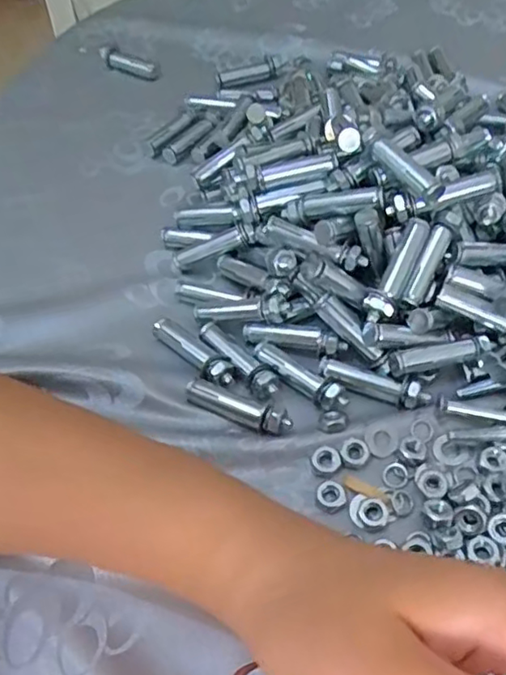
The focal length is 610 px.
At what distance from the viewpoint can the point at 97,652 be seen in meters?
0.231

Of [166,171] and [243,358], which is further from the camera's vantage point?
[166,171]

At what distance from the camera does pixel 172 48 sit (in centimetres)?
53.2

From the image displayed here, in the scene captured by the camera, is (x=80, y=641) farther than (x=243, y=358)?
No

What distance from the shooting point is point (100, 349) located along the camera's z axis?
1.070 ft

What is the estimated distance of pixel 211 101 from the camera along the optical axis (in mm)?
452

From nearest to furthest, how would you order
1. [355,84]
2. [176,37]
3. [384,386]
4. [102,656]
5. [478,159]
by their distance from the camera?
[102,656] → [384,386] → [478,159] → [355,84] → [176,37]

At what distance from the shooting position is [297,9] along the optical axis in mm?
553

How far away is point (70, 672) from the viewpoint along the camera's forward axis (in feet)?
0.748

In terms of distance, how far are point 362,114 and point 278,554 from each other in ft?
0.832

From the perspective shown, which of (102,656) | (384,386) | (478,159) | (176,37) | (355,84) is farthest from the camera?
(176,37)

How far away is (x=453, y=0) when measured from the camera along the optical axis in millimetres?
558

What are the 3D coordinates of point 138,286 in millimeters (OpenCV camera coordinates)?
(-66, -29, 358)

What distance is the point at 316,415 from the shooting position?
0.295m

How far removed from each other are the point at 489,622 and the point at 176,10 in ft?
1.857

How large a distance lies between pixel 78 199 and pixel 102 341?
0.129 m

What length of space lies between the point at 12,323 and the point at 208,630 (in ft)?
0.653

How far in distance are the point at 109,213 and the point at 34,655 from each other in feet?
0.865

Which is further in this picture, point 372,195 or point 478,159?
point 478,159

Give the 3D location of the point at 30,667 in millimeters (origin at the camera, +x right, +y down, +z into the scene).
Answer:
(-87, 129, 233)

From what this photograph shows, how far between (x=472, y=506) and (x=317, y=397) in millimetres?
86

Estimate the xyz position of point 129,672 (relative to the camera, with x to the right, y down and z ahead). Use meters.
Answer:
(-0.048, 0.129, 0.227)

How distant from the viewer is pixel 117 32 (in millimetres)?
536
